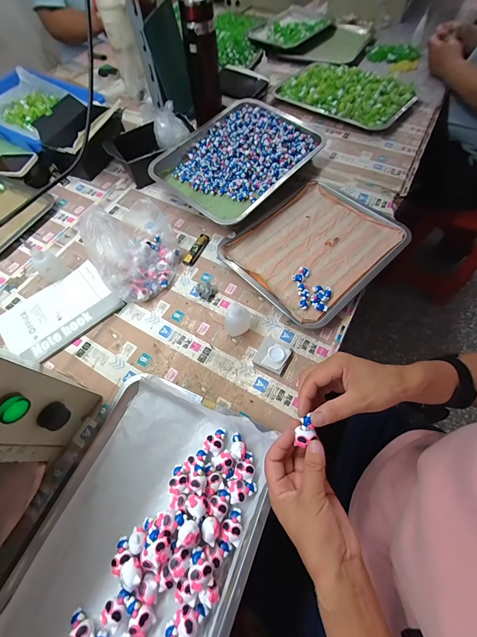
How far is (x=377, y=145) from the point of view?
591 millimetres

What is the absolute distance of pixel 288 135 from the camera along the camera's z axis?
1.881 feet

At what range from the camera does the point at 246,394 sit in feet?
1.324

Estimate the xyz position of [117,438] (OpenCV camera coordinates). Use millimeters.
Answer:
(-175, 174, 378)

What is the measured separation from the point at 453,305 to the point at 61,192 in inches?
58.24

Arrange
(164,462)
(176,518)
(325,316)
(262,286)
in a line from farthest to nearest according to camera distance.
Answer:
(262,286)
(325,316)
(164,462)
(176,518)

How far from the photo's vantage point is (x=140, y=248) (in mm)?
488

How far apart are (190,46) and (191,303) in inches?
20.44

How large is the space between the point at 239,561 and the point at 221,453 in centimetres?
11.4

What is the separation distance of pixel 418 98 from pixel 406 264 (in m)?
0.643

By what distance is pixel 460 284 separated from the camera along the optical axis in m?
1.131

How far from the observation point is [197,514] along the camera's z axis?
30.6 cm

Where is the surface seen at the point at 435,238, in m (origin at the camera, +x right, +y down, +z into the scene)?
(0.770, -0.310, 1.020)

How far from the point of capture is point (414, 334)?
110.4 centimetres

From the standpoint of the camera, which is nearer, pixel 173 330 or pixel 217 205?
pixel 173 330

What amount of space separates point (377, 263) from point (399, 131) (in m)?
0.374

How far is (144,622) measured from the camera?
0.280 meters

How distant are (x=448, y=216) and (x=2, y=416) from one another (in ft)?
3.863

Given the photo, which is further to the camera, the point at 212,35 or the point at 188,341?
the point at 212,35

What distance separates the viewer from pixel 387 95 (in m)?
0.592

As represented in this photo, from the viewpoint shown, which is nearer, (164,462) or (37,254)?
(164,462)

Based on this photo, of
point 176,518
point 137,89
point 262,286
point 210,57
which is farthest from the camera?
point 137,89

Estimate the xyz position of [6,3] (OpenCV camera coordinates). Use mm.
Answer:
(-1115, -1511, 1254)
